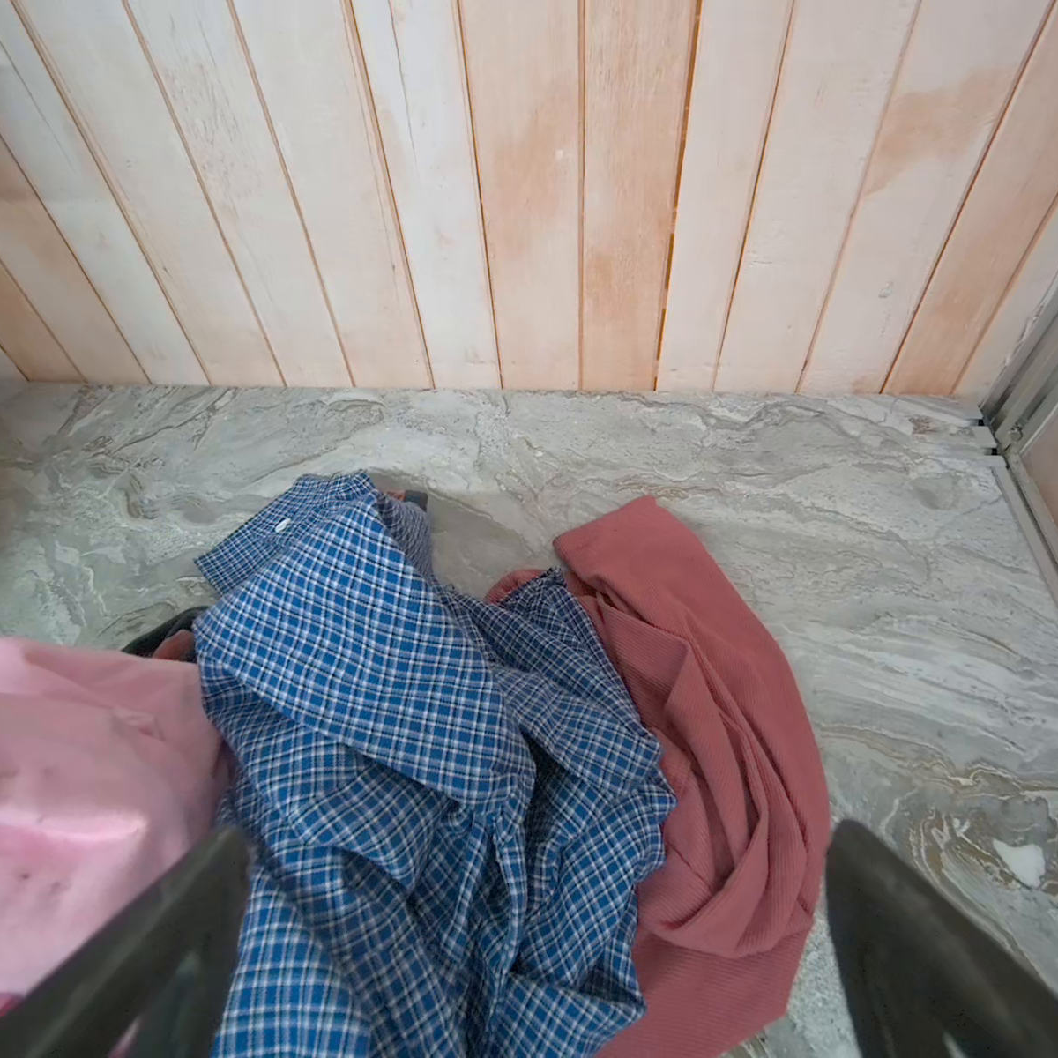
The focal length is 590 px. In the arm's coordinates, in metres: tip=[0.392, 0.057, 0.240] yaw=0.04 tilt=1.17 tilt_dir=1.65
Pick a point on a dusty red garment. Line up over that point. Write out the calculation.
Dusty red garment: pixel (701, 663)
Spot straight below the gripper: (566, 966)
Gap right in the picture ≈ 0.074 m
Gap up in the picture ≈ 0.122 m
Picture right, in the arm's axes = (cos(yaw), sin(yaw)) = (cos(0.04), sin(0.04)) = (0.999, 0.040)
Picture up, in the arm's axes = (-sin(yaw), cos(yaw)) = (-0.040, 0.999)
Move = gap right × picture right + gap up × picture up = 0.074 × (0.999, 0.040) + 0.122 × (-0.040, 0.999) = (0.069, 0.125) m
Target = tip + move = (0.392, 0.057) + (0.069, 0.125) = (0.461, 0.182) m
Distance to move = √(0.069² + 0.125²) = 0.143 m
Lined up to begin with (within 0.02 m)? 0.143 ≥ 0.02, so no
